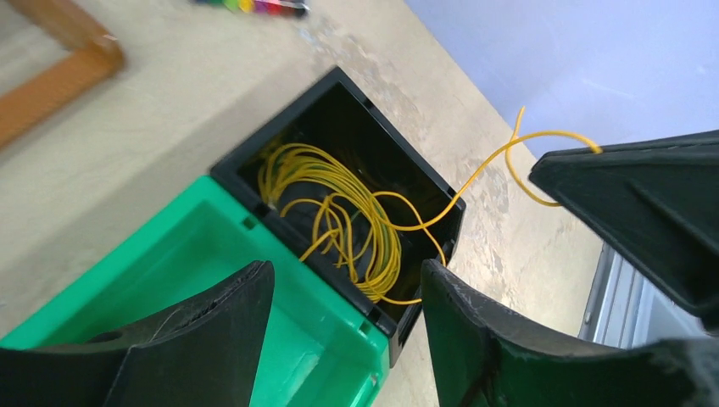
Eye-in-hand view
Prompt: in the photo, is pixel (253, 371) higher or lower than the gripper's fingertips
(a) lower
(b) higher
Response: (a)

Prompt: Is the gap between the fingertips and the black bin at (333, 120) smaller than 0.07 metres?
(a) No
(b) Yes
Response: (a)

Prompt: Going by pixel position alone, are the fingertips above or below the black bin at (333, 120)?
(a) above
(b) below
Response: (b)

